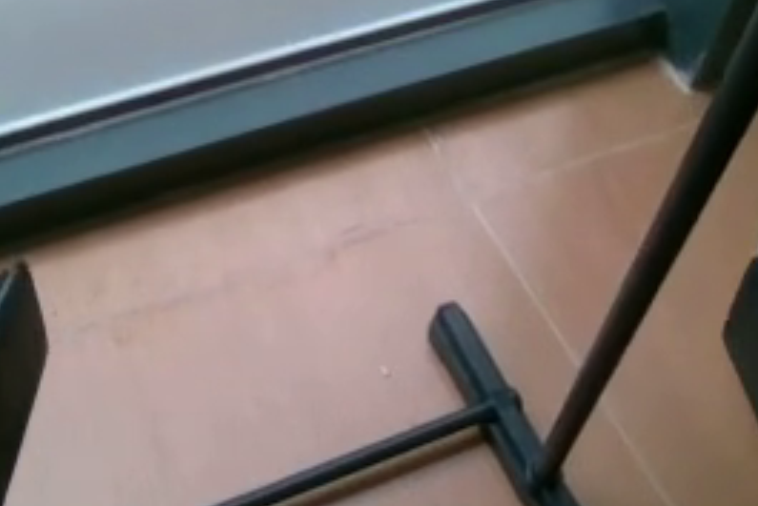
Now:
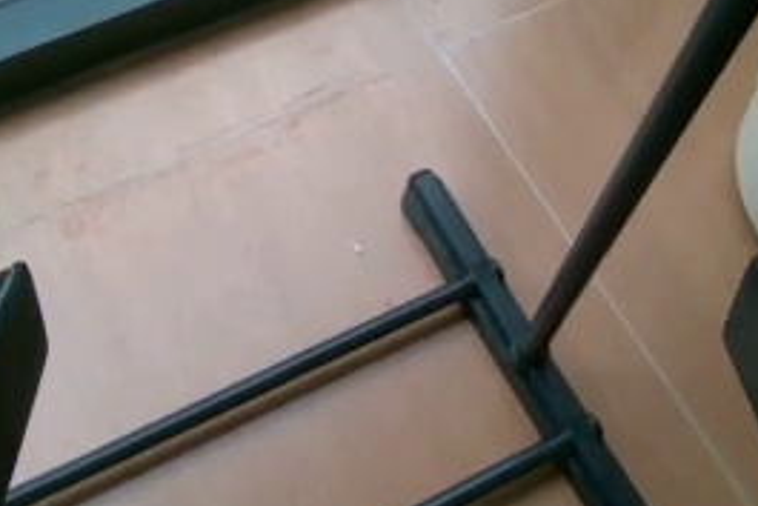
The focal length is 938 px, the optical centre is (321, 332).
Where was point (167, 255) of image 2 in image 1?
[209, 367]
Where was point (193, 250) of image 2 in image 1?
[234, 363]
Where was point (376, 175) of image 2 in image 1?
[406, 306]
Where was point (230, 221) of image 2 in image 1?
[269, 340]
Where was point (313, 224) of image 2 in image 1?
[346, 347]
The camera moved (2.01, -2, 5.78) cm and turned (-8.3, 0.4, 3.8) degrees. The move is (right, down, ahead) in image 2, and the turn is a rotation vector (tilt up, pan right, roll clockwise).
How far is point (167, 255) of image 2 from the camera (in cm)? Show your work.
Match in image 1: (209, 367)
Lens distortion: small
With the camera's turn undone = (209, 367) rotated by (8.3, -0.4, -3.8) degrees = (200, 238)
Disparity in x = 200 - 167 = 33 px
Pixels from centre = 200 - 321 = -121 px
Depth = (focal length * move right - pixels from centre * move ahead) / disparity = (938 * 2.01 - (-121) * 5.78) / 33 = (1885.38 - (-699.38)) / 33 = 2584.76 / 33 = 78.3 cm
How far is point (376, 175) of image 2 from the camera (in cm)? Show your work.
Match in image 1: (406, 306)
Lens distortion: small
With the camera's turn undone = (406, 306) rotated by (8.3, -0.4, -3.8) degrees = (394, 163)
Disparity in x = 394 - 376 = 18 px
Pixels from centre = 394 - 321 = 73 px
Depth = (focal length * move right - pixels from centre * move ahead) / disparity = (938 * 2.01 - 73 * 5.78) / 18 = (1885.38 - 421.94) / 18 = 1463.44 / 18 = 81.3 cm
